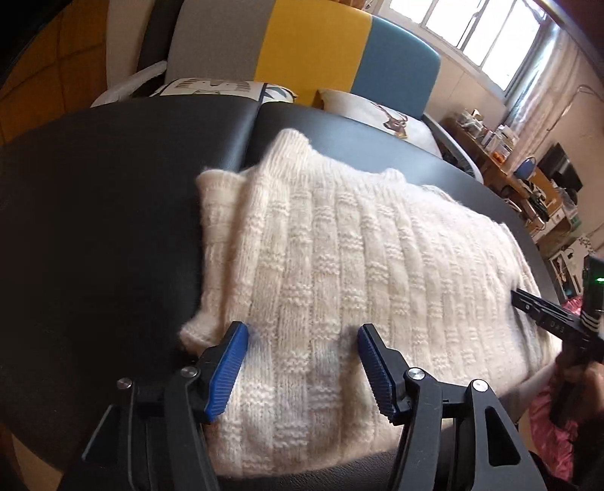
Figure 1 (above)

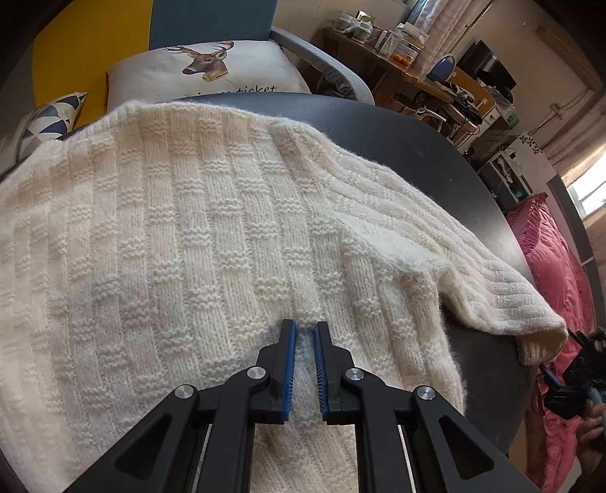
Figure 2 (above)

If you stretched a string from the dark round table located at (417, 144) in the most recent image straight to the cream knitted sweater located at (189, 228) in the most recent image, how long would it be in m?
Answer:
~0.342 m
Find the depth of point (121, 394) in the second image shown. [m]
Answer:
~0.078 m
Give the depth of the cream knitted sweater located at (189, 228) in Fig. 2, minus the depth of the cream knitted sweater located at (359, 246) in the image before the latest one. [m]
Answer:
-0.031 m
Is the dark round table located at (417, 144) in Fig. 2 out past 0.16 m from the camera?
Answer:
Yes
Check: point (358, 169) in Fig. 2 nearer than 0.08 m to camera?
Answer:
No
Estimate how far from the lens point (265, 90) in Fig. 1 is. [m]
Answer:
~0.580 m
